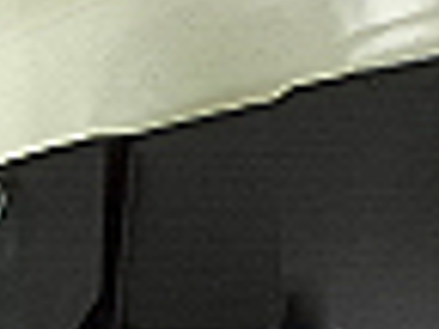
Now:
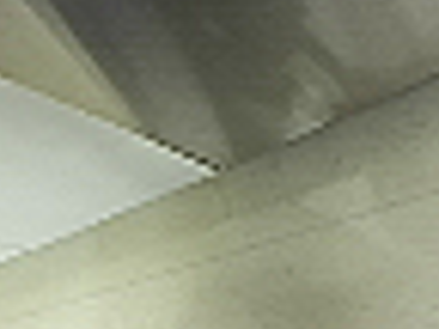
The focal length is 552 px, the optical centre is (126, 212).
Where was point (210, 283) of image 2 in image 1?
[144, 0]
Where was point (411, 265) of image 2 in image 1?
out of view
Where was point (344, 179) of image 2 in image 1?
out of view
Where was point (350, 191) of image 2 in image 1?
out of view
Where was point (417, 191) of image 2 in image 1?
out of view
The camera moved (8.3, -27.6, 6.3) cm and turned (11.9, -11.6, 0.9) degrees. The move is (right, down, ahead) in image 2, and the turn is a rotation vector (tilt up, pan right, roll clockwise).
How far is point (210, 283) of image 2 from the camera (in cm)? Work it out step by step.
Same point in image 1: (144, 0)
Lens distortion: small
With the camera's turn undone = (144, 0) rotated by (-11.9, 11.6, -0.9) degrees = (252, 119)
Shift in y = 119 - 283 = -164 px
Pixels from centre = 119 - 212 = -93 px
Depth = (focal length · move down - pixels from centre · move ahead) / shift = (552 · (-27.6) - (-93) · 6.3) / (-164) = (-15235.2 - (-585.9)) / (-164) = -14649.3 / (-164) = 89.3 cm
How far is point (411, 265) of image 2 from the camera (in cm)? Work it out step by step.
Same point in image 1: out of view, so can't triangulate
Depth ≈ 68.9 cm
